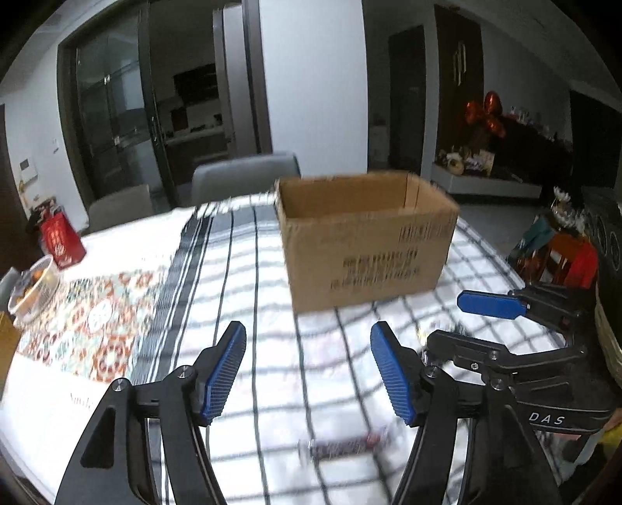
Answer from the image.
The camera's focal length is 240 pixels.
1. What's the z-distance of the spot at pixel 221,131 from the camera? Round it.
Roughly 273cm from the viewpoint.
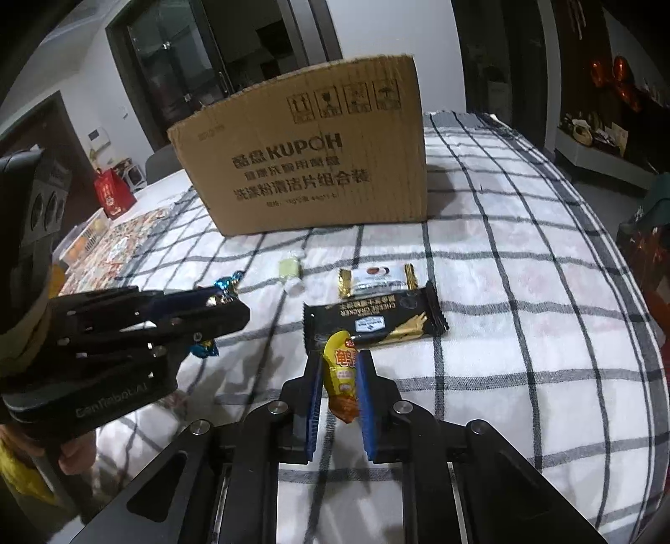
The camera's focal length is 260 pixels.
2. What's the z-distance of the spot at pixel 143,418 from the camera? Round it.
Roughly 15cm from the viewpoint.
